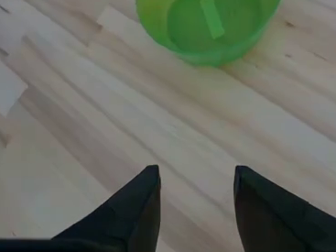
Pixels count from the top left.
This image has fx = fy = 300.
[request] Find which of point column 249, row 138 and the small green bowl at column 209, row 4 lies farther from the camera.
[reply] The small green bowl at column 209, row 4.
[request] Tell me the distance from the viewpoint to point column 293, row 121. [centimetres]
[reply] Around 23.9 cm.
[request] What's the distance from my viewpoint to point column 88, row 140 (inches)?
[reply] Around 11.1 in.
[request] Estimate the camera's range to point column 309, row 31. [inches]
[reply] Around 9.9 in.
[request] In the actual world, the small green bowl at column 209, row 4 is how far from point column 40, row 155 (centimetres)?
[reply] Around 21.8 cm.
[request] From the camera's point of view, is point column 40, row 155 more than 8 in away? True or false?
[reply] True.
